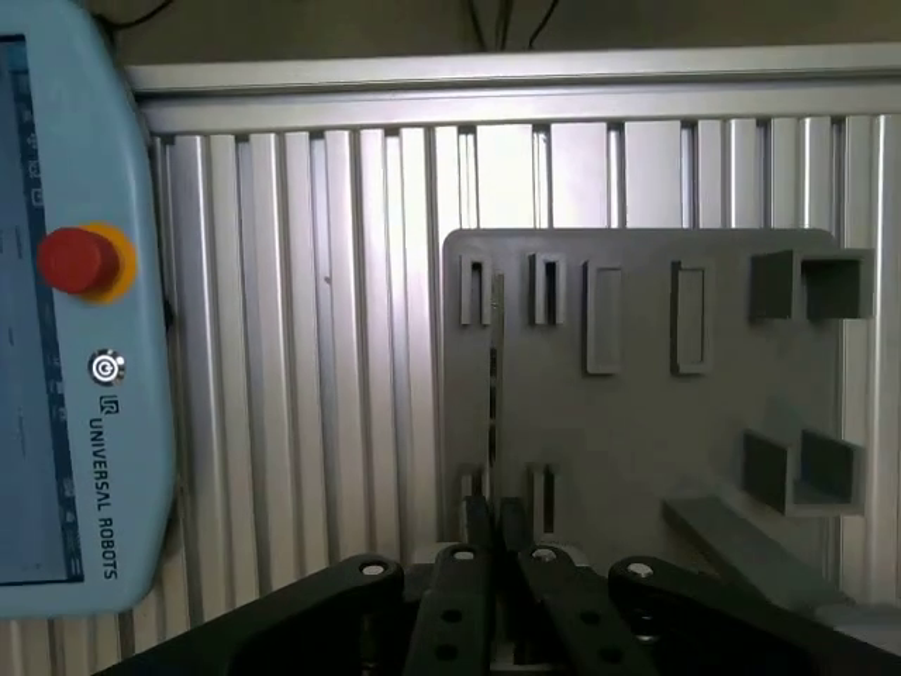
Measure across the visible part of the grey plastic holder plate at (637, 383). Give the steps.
Real span ~ 21.2 cm
Opposite edges: (444, 399), (836, 399)
Span in pixels = 836 - 444 = 392 px
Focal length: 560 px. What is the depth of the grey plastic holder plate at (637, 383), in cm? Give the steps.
Distance from the camera = focal length * real span / span in pixels = 560 * 21.2 / 392 = 30.3 cm
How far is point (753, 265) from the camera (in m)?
0.285
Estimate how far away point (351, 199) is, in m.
0.297
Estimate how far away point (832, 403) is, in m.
0.302
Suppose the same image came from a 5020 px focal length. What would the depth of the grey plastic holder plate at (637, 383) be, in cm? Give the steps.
Distance from the camera = focal length * real span / span in pixels = 5020 * 21.2 / 392 = 271.5 cm
